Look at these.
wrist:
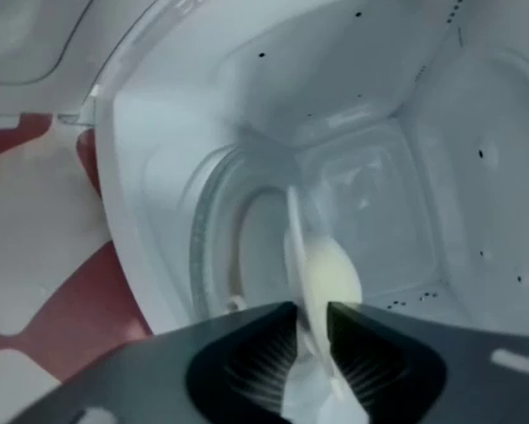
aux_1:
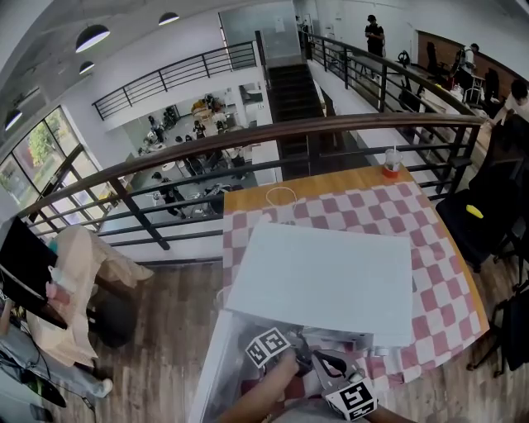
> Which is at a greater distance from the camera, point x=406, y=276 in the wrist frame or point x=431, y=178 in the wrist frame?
point x=406, y=276 in the wrist frame
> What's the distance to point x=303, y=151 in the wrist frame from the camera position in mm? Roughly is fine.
275
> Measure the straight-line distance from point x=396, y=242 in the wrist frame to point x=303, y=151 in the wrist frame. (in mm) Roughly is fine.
206
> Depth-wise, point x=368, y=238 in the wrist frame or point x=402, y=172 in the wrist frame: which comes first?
point x=402, y=172 in the wrist frame
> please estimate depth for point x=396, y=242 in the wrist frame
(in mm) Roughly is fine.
249
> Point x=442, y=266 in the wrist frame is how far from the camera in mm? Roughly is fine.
207
